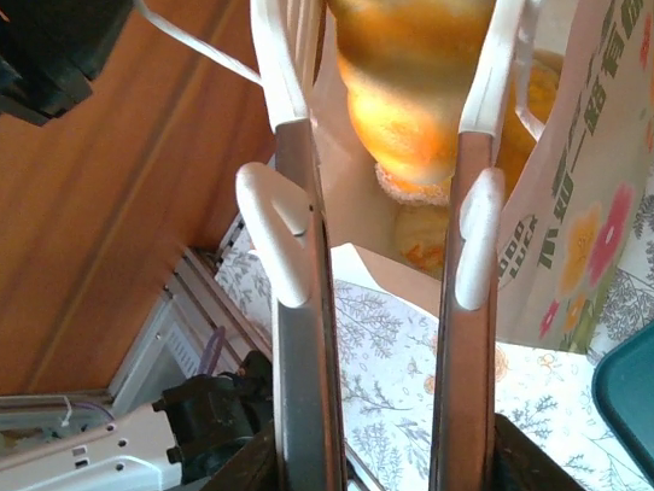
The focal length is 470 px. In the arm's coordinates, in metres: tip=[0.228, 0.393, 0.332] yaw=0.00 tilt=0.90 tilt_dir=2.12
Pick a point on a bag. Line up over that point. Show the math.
Bag: at (580, 205)
Going straight down, the gripper lands at: (386, 439)
Error right in the picture ≈ 0.019 m
Error up in the picture ≈ 0.102 m
Picture right, in the arm's axes = (cos(yaw), sin(yaw)) = (cos(0.00), sin(0.00)) = (1.000, 0.000)
Picture up, in the arm's axes = (-sin(yaw), cos(yaw)) = (0.000, 1.000)
Move = error right × picture right + error up × picture up = 0.019 × (1.000, 0.000) + 0.102 × (0.000, 1.000) = (0.019, 0.102) m
Goal = tip + move = (0.228, 0.393) + (0.019, 0.102) = (0.247, 0.495) m
Length of the move = √(0.019² + 0.102²) = 0.104 m
Lined up before the move (within 0.02 m)? 0.104 ≥ 0.02, so no
